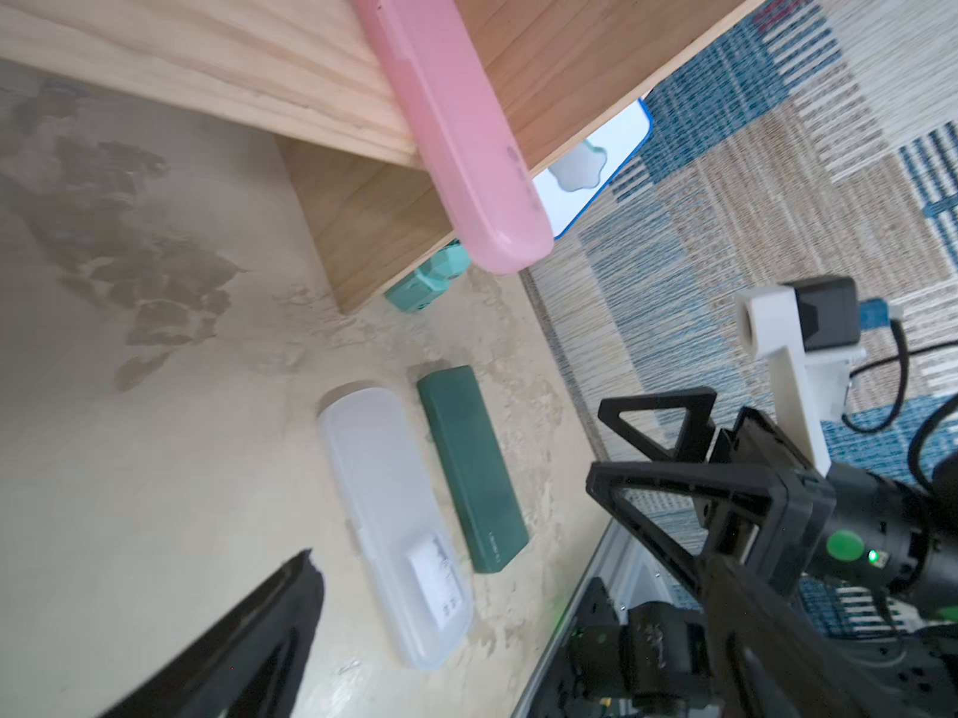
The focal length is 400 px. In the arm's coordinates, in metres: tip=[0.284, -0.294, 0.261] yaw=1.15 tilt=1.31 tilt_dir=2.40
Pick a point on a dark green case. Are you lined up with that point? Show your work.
Dark green case: pixel (489, 512)
Where the gripper would land if lowered straight down: (175, 646)
Error right in the picture ≈ 0.216 m
Error up in the picture ≈ 0.117 m
Picture right, in the arm's axes = (cos(yaw), sin(yaw)) = (cos(1.15), sin(1.15)) = (0.408, 0.913)
Picture up, in the arm's axes = (-sin(yaw), cos(yaw)) = (-0.913, 0.408)
Move = error right × picture right + error up × picture up = 0.216 × (0.408, 0.913) + 0.117 × (-0.913, 0.408) = (-0.019, 0.245) m
Target = tip + move = (0.284, -0.294) + (-0.019, 0.245) = (0.265, -0.049) m
Length of the move = √((-0.019)² + 0.245²) = 0.246 m
Lined up (within 0.02 m)? 0.246 ≥ 0.02, so no
